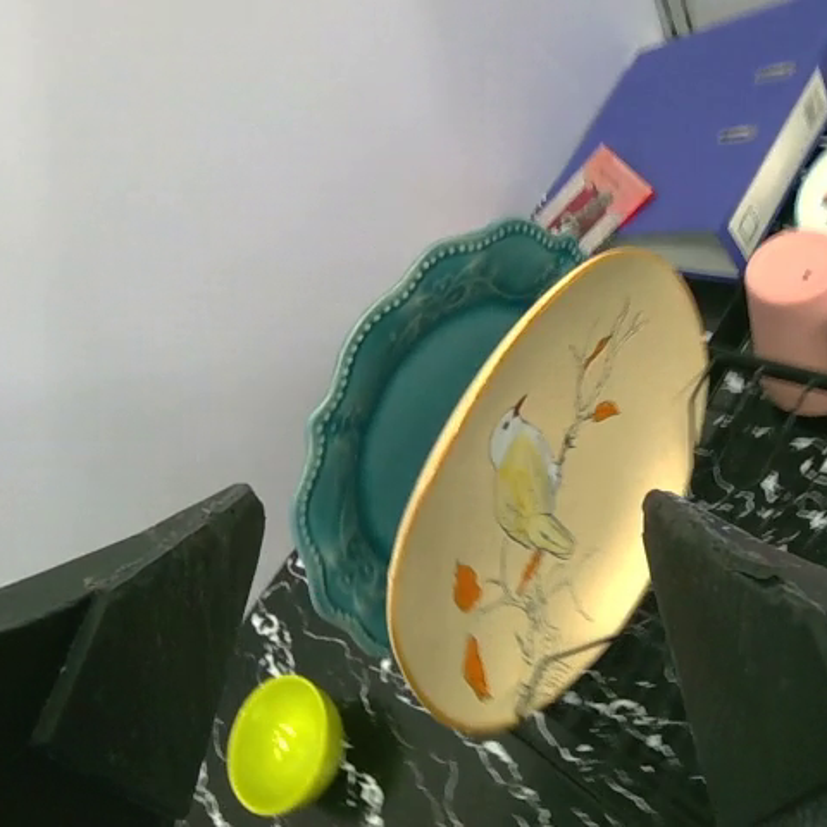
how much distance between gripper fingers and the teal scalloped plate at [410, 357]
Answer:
0.130 meters
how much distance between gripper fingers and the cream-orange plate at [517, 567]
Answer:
0.143 meters
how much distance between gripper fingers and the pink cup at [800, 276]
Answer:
0.375 meters
